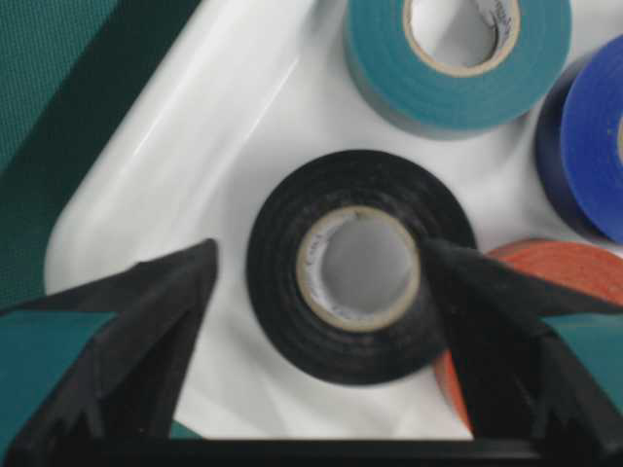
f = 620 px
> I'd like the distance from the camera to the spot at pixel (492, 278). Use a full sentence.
From where the picture was taken, the spot at pixel (492, 278) is about 12.0 cm away.
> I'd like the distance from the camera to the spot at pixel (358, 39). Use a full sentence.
From where the picture was taken, the spot at pixel (358, 39) is about 18.6 cm away.
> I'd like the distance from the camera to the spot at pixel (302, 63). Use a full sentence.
From where the picture was taken, the spot at pixel (302, 63) is about 20.6 cm away.
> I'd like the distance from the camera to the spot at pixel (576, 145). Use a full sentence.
From where the picture was taken, the spot at pixel (576, 145) is about 19.3 cm away.
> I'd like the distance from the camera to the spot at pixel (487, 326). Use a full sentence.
From where the picture was taken, the spot at pixel (487, 326) is about 11.3 cm away.
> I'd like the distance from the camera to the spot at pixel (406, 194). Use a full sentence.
From where the picture was taken, the spot at pixel (406, 194) is about 18.2 cm away.
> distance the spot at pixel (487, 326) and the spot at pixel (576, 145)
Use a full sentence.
The 3D distance between the spot at pixel (487, 326) and the spot at pixel (576, 145) comes to 10.4 cm.
